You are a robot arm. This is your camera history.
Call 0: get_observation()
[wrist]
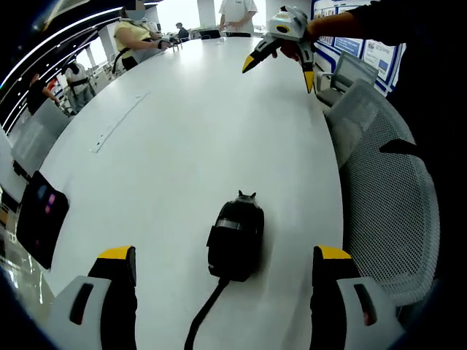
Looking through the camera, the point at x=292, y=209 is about 22.1 centimetres away.
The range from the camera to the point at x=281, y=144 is 28.8 centimetres.
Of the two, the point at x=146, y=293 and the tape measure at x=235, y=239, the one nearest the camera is the tape measure at x=235, y=239.
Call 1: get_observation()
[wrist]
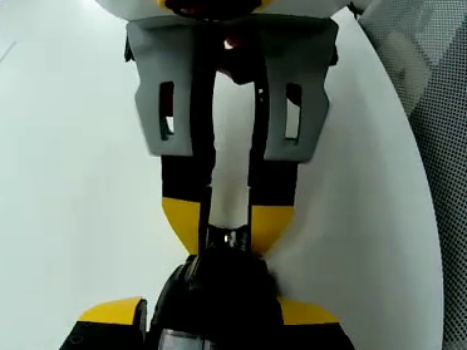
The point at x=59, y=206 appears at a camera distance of 18.4 centimetres.
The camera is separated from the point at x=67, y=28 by 32.9 centimetres.
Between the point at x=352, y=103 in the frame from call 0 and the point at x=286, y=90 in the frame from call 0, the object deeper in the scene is the point at x=286, y=90 in the frame from call 0.
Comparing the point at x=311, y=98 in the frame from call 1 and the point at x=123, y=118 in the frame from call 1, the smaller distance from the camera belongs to the point at x=311, y=98 in the frame from call 1.
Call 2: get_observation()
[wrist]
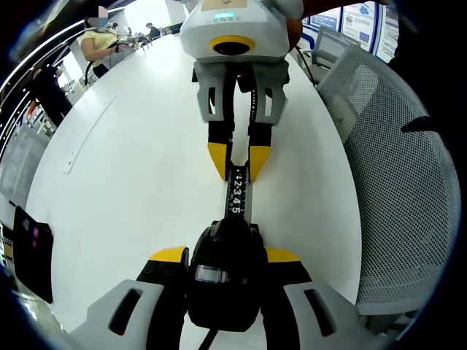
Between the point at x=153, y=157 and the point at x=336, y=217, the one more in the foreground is the point at x=336, y=217.
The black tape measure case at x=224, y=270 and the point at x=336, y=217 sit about 16.1 centimetres from each other.
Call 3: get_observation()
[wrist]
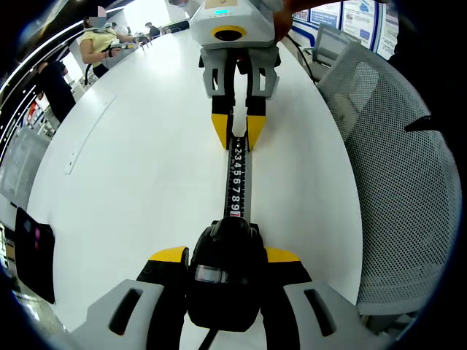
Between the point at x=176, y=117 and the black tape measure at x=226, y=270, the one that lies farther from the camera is the point at x=176, y=117.
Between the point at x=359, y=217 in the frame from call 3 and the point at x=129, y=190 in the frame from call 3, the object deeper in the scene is the point at x=129, y=190 in the frame from call 3.
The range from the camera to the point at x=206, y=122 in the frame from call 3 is 23.9 centimetres.
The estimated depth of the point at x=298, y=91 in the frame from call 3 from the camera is 26.0 centimetres.
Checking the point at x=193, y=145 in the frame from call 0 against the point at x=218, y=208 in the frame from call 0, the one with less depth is the point at x=218, y=208 in the frame from call 0.
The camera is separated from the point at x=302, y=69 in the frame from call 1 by 10.1 centimetres.
